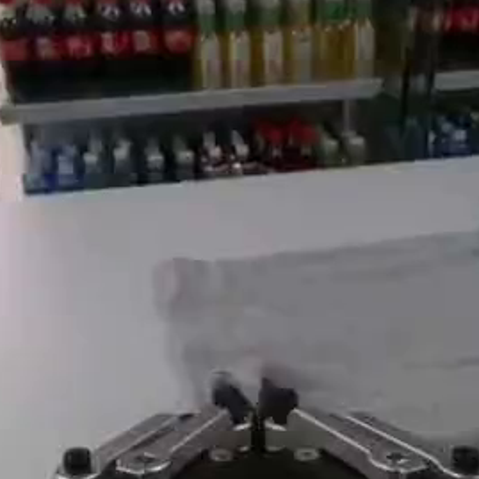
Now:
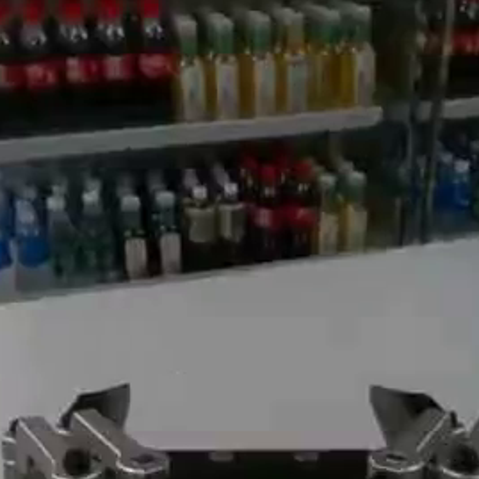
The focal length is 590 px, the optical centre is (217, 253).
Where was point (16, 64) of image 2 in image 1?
[60, 38]
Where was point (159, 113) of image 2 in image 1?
[181, 81]
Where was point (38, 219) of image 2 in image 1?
[76, 172]
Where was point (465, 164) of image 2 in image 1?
[463, 133]
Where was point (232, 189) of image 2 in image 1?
[243, 150]
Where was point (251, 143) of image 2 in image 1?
[262, 110]
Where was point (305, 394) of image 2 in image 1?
[215, 246]
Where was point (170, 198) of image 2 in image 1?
[189, 157]
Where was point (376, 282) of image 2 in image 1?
[294, 190]
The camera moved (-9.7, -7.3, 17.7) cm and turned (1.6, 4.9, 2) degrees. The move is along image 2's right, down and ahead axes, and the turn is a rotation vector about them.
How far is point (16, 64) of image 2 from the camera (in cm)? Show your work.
Same point in image 1: (60, 38)
Lens distortion: small
Corrected for the turn = (60, 38) rotated by (-1.6, -4.9, -2) degrees = (-1, 57)
Shift in x = -1 − 16 = -17 px
Pixels from centre = -1 − 217 = -218 px
Depth = (focal length × move right − pixels from centre × move ahead) / shift = (590 × (-9.7) − (-218) × 17.7) / (-17) = (-5723 − (-3858.6)) / (-17) = -1864.4 / (-17) = 109.7 cm
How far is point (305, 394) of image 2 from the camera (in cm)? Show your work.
Same point in image 1: (215, 246)
Lens distortion: small
Corrected for the turn = (215, 246) rotated by (-1.6, -4.9, -2) degrees = (164, 263)
Shift in x = 164 − 305 = -141 px
Pixels from centre = 164 − 217 = -53 px
Depth = (focal length × move right − pixels from centre × move ahead) / shift = (590 × (-9.7) − (-53) × 17.7) / (-141) = (-5723 − (-938.1)) / (-141) = -4784.9 / (-141) = 33.9 cm
